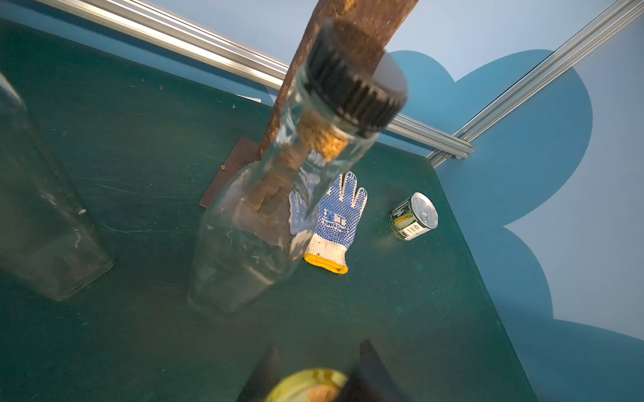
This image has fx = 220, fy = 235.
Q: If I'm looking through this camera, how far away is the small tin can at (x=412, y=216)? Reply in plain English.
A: Relative to the camera, the small tin can at (x=412, y=216) sits at a depth of 41.8 centimeters.
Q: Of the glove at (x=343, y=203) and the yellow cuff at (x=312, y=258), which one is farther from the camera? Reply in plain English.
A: In this photo, of the yellow cuff at (x=312, y=258) and the glove at (x=343, y=203), the more distant one is the glove.
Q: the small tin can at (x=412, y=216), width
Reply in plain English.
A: In reality, the small tin can at (x=412, y=216) is 9.2 centimeters wide.
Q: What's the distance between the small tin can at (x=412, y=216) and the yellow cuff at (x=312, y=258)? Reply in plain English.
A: The real-world distance between the small tin can at (x=412, y=216) and the yellow cuff at (x=312, y=258) is approximately 21.3 centimeters.
